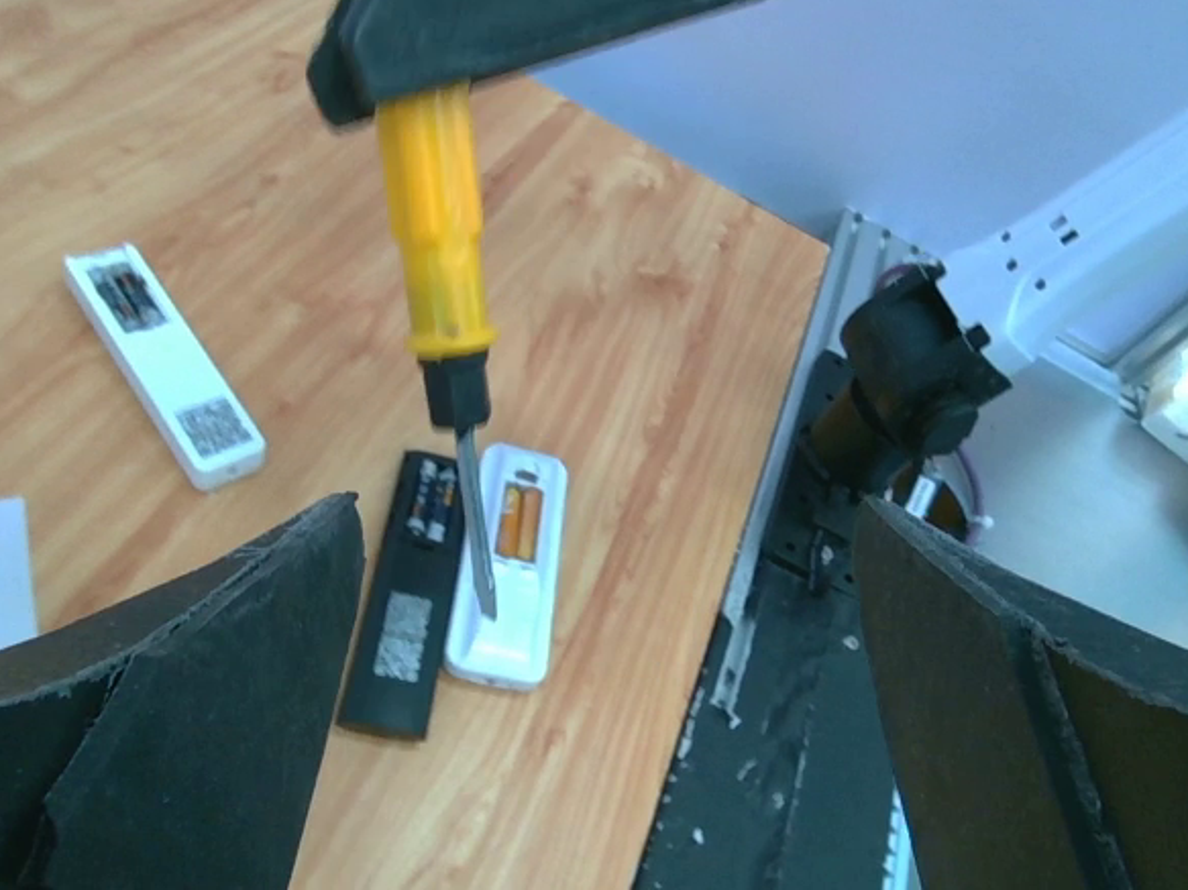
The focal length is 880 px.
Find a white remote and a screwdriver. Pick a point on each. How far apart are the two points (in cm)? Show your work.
White remote: pixel (182, 390), depth ≈ 42.8 cm
Screwdriver: pixel (428, 147), depth ≈ 16.1 cm
Gap in the image plane ≈ 18.1 cm
Depth gap = 42.8 - 16.1 = 26.7 cm
Distance = √(gap in the image plane² + depth gap²) = √(18.1² + 26.7²) = 32.3 cm
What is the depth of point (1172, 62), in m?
0.65
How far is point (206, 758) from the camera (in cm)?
9.2
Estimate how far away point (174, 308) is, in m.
0.45
